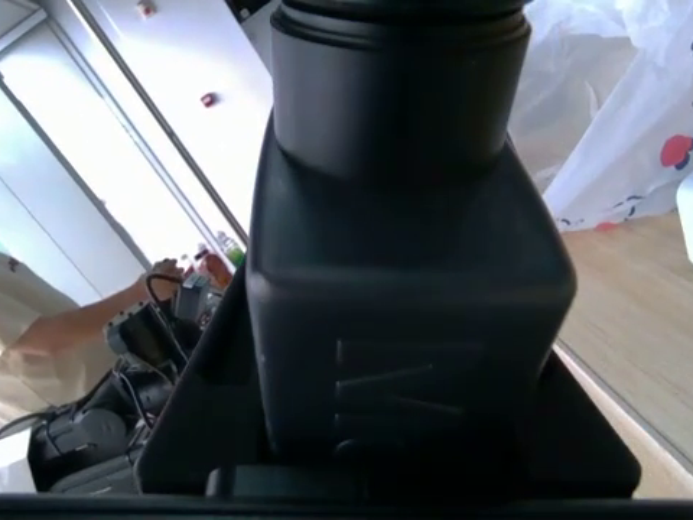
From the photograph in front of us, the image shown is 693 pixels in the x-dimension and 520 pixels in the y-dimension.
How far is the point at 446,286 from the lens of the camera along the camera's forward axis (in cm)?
5.4

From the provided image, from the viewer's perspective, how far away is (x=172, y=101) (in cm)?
334.0

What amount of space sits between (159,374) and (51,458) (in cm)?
14.5

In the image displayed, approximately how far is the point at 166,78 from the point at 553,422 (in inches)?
146.58

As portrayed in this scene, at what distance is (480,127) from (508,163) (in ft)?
0.033

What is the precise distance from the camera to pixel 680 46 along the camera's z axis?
30.7 centimetres

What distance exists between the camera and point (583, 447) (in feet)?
0.234

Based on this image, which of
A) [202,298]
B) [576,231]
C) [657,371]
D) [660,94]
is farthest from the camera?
[202,298]

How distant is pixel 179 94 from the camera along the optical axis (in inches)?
131.32

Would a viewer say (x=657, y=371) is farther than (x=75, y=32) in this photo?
No

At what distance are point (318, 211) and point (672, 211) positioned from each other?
0.353 metres

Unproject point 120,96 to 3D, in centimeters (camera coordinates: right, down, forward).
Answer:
(-164.4, -118.9, 331.7)

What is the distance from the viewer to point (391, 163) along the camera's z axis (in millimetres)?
62

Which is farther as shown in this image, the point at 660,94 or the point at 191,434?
the point at 660,94

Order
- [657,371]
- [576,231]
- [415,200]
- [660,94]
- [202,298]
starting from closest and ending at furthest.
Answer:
[415,200] → [657,371] → [660,94] → [576,231] → [202,298]

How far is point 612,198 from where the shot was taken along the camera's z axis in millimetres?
330

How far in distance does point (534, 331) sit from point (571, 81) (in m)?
0.539

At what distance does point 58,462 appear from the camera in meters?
0.465

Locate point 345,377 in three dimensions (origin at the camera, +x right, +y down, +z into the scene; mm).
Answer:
(0, 15, 61)

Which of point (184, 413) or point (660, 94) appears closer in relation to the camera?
point (184, 413)

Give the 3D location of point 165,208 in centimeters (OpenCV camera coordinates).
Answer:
(-141.0, -39.4, 357.4)

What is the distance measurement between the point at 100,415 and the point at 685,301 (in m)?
0.499

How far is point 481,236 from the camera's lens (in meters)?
0.059
